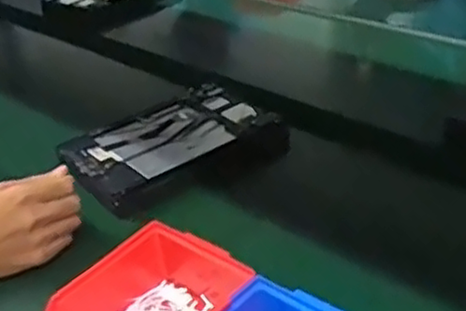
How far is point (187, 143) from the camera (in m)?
0.82
